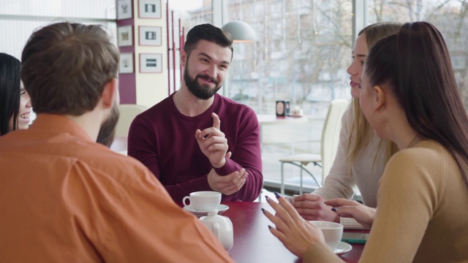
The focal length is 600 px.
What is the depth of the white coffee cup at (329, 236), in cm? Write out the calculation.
Opposite edges: (310, 220), (333, 250)
Real span ≈ 9.5 cm
Span in pixels = √((333 − 310)² + (250 − 220)²) = 38 px
Depth = focal length × real span ÷ span in pixels = 600 × 9.5 ÷ 38 = 150.0 cm
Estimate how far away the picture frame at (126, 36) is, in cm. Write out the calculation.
Opposite edges: (125, 25), (125, 46)
Real span ≈ 25.7 cm
Span in pixels = 46 − 25 = 21 px
Depth = focal length × real span ÷ span in pixels = 600 × 25.7 ÷ 21 = 734.3 cm
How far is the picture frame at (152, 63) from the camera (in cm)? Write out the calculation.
Opposite edges: (139, 63), (162, 63)
Real span ≈ 28.4 cm
Span in pixels = 162 − 139 = 23 px
Depth = focal length × real span ÷ span in pixels = 600 × 28.4 ÷ 23 = 740.9 cm
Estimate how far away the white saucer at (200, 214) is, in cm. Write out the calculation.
Opposite edges: (183, 209), (229, 207)
Real span ≈ 15.0 cm
Span in pixels = √((229 − 183)² + (209 − 207)²) = 46 px
Depth = focal length × real span ÷ span in pixels = 600 × 15.0 ÷ 46 = 195.7 cm
